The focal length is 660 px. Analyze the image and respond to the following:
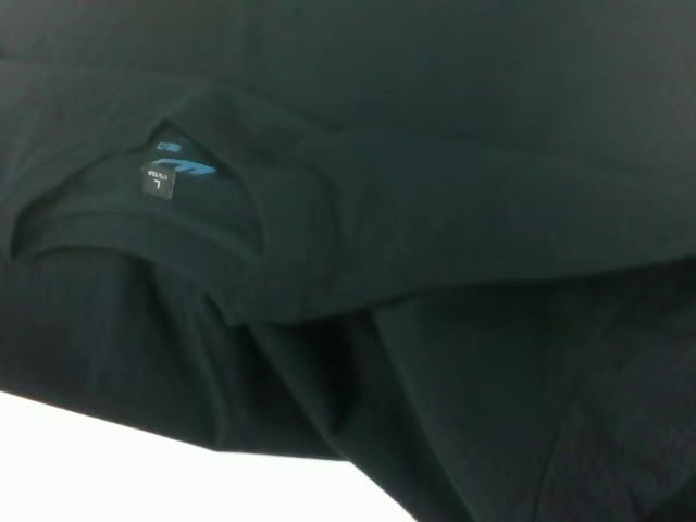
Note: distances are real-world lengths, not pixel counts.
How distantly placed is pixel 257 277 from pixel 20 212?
0.528 feet

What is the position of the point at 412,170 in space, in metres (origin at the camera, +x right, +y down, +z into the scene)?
(0.026, -0.042, 0.297)

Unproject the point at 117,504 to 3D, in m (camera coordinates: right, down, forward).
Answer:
(-0.095, 0.096, 0.266)

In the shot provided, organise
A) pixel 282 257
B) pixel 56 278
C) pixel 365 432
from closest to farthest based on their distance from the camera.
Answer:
pixel 365 432 < pixel 282 257 < pixel 56 278

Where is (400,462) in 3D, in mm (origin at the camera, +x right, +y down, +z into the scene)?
(17, 73, 241)

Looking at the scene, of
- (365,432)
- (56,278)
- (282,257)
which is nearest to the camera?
(365,432)

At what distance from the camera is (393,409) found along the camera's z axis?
0.820ft

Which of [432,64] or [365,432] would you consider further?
[432,64]

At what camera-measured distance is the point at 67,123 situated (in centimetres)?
38.9

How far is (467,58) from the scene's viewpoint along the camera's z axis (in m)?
0.318

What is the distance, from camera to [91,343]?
1.014 ft

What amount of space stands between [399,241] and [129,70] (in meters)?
0.217

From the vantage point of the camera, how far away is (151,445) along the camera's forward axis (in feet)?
0.900

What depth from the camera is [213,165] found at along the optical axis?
0.337 metres

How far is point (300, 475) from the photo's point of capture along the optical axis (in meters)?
0.249

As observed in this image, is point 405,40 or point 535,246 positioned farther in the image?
point 405,40

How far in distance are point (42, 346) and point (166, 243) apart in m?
0.077

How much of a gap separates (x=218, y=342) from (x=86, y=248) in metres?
0.102

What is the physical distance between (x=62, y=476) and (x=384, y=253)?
165 millimetres

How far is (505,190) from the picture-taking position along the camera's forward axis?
27.7cm

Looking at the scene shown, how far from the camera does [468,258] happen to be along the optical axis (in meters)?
0.266

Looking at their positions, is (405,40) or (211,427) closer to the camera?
(211,427)

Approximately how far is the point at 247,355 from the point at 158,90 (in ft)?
0.595
